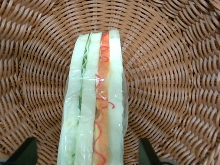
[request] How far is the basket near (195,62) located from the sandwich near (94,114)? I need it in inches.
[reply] Roughly 5.4 in
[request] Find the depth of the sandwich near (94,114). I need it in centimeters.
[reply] Roughly 14.9 cm
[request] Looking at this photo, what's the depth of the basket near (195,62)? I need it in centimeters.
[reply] Roughly 21.3 cm
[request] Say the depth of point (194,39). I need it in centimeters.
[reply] Roughly 20.5 cm
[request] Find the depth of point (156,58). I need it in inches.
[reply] Roughly 8.8 in
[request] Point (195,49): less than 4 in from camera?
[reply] No
